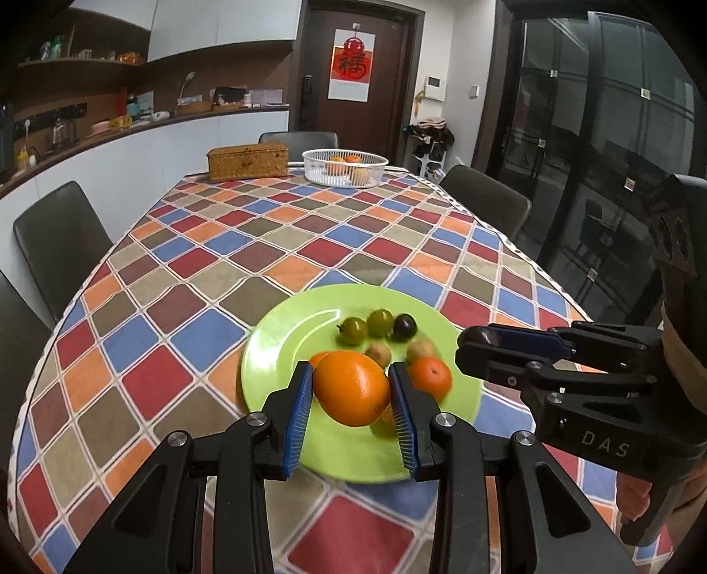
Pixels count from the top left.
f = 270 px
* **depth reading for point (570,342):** 11.9 cm
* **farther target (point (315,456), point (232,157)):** Point (232,157)
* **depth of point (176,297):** 30.2 cm
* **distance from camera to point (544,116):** 102.0 cm
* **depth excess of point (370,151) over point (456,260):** 169.2 cm
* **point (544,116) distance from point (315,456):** 188.1 cm
